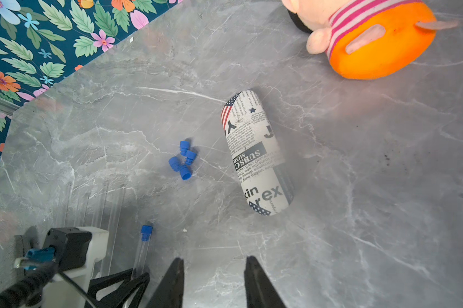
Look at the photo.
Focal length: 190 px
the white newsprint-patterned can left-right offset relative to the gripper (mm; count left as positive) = -53
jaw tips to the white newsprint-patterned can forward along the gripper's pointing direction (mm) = 134
